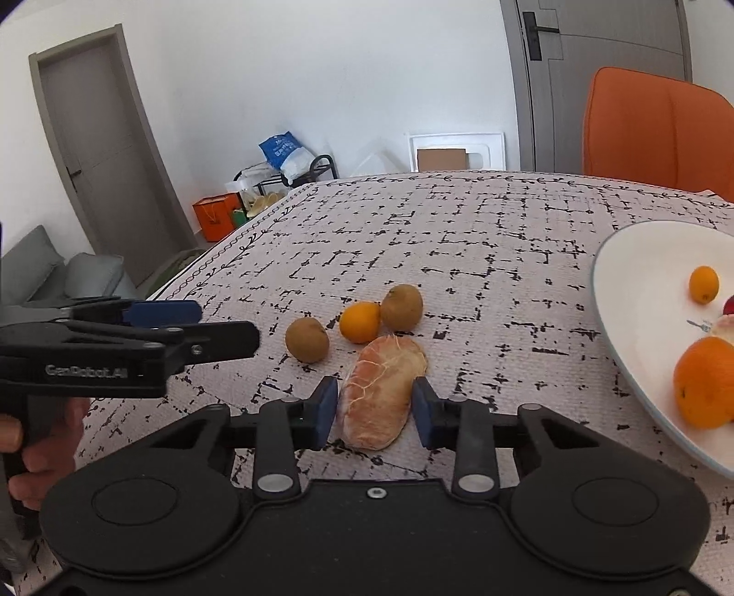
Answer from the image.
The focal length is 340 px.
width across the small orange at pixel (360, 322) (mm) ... 25
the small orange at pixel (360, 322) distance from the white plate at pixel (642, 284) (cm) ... 18.3
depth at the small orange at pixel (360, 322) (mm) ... 200
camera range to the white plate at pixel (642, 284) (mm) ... 170
